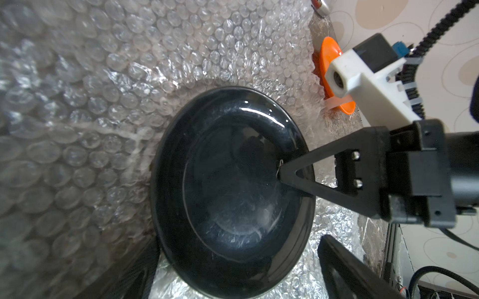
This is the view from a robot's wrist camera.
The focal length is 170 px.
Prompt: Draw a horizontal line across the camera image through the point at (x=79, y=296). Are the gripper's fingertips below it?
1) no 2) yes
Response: 1

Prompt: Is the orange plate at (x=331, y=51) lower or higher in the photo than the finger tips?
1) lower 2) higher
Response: 2

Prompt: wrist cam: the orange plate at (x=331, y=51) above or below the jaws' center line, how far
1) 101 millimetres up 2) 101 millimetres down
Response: 1

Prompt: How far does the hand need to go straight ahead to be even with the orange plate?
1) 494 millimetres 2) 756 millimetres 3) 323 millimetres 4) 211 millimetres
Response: 3

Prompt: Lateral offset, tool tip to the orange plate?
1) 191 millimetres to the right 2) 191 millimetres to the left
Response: 1

